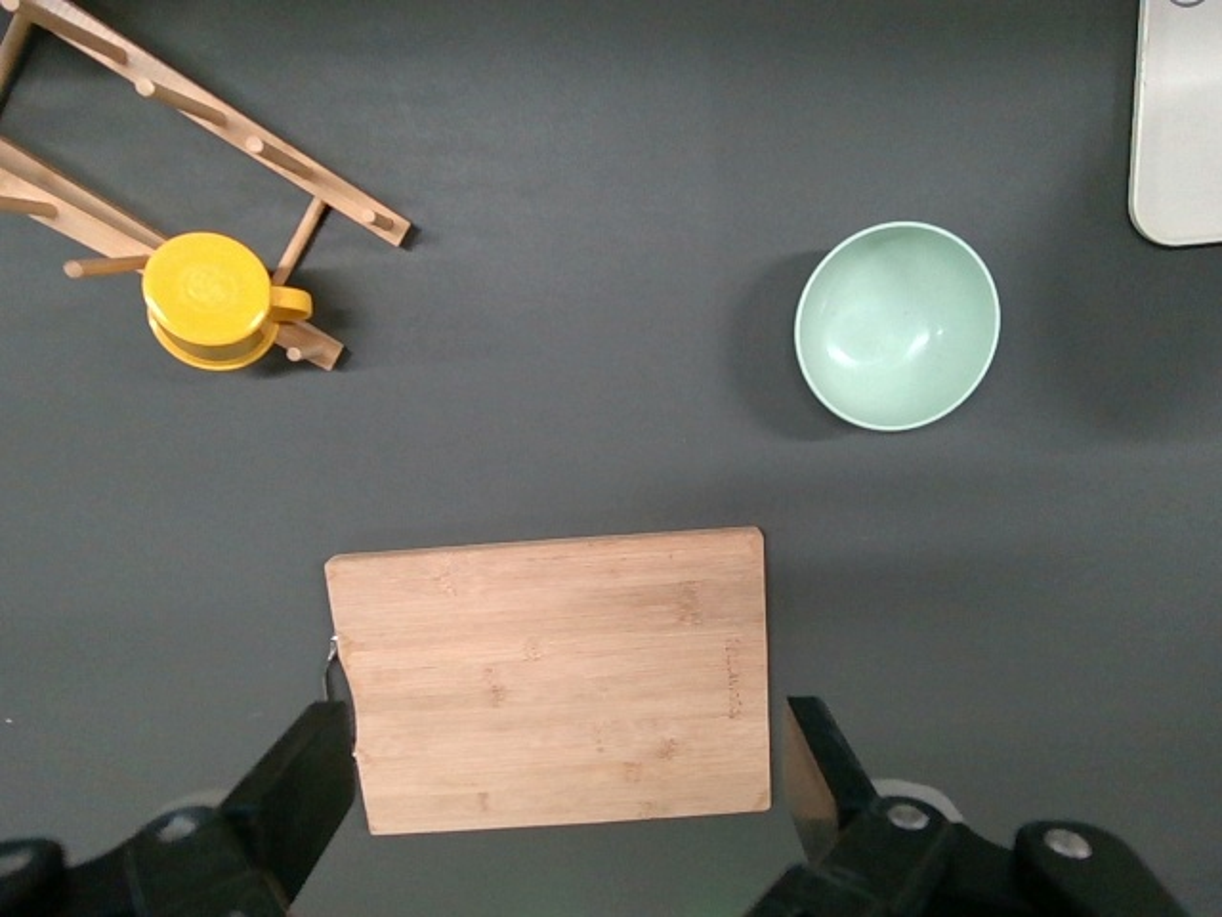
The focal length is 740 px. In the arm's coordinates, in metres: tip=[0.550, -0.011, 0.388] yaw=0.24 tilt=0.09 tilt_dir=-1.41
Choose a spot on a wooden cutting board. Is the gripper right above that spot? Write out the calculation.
Wooden cutting board: at (579, 679)
Spot straight below the gripper: (607, 454)
Gap right in the image ≈ -0.024 m
Gap up in the image ≈ -0.175 m
Image right, in the arm's axes = (cos(yaw), sin(yaw)) = (cos(0.24), sin(0.24)) = (0.971, 0.238)
Image up, in the arm's axes = (-sin(yaw), cos(yaw)) = (-0.238, 0.971)
Move = gap right × image right + gap up × image up = -0.024 × (0.971, 0.238) + (-0.175) × (-0.238, 0.971) = (0.018, -0.176) m
Goal = tip + move = (0.550, -0.011) + (0.018, -0.176) = (0.568, -0.187) m
Length of the move = √(0.018² + (-0.176)²) = 0.177 m
Lined up (within 0.02 m)? 0.177 ≥ 0.02, so no
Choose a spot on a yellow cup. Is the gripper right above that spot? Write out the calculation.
Yellow cup: at (218, 310)
Spot straight below the gripper: (607, 454)
Gap right in the image ≈ -0.224 m
Gap up in the image ≈ 0.108 m
Image right, in the arm's axes = (cos(yaw), sin(yaw)) = (cos(0.24), sin(0.24)) = (0.971, 0.238)
Image up, in the arm's axes = (-sin(yaw), cos(yaw)) = (-0.238, 0.971)
Move = gap right × image right + gap up × image up = -0.224 × (0.971, 0.238) + 0.108 × (-0.238, 0.971) = (-0.243, 0.052) m
Goal = tip + move = (0.550, -0.011) + (-0.243, 0.052) = (0.307, 0.041) m
Length of the move = √((-0.243)² + 0.052²) = 0.249 m
Lined up (within 0.02 m)? 0.249 ≥ 0.02, so no
